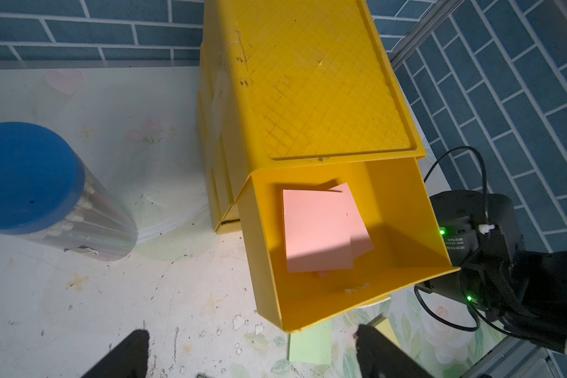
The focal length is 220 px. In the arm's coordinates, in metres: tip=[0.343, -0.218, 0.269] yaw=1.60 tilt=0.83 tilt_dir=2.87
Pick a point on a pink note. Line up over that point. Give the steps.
Pink note: at (318, 249)
Going straight down, the gripper lands at: (200, 297)
Offset right in the picture ~ 0.097 m
Offset up in the picture ~ 0.047 m
Picture right, in the arm's axes = (cos(yaw), sin(yaw)) = (cos(1.60), sin(1.60)) = (-0.029, 1.000)
Picture up, in the arm's axes = (-sin(yaw), cos(yaw)) = (-1.000, -0.029)
Move = offset right * picture right + offset up * picture up = 0.097 * (-0.029, 1.000) + 0.047 * (-1.000, -0.029) = (-0.050, 0.096) m
Goal = tip + move = (0.343, -0.218) + (-0.050, 0.096) = (0.293, -0.122) m
Distance to move = sqrt((-0.050)**2 + 0.096**2) = 0.108 m
Lined up already (within 0.02 m)? 0.108 >= 0.02, so no
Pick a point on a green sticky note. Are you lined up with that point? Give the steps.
Green sticky note: at (309, 342)
Going straight down, the gripper lands at: (200, 297)
Offset right in the picture ~ 0.180 m
Offset up in the picture ~ -0.069 m
Picture right, in the arm's axes = (cos(yaw), sin(yaw)) = (cos(1.60), sin(1.60)) = (-0.029, 1.000)
Picture up, in the arm's axes = (-sin(yaw), cos(yaw)) = (-1.000, -0.029)
Move = offset right * picture right + offset up * picture up = 0.180 * (-0.029, 1.000) + (-0.069) * (-1.000, -0.029) = (0.064, 0.182) m
Goal = tip + move = (0.343, -0.218) + (0.064, 0.182) = (0.407, -0.036) m
Distance to move = sqrt(0.064**2 + 0.182**2) = 0.193 m
Lined up (within 0.02 m)? 0.193 >= 0.02, so no
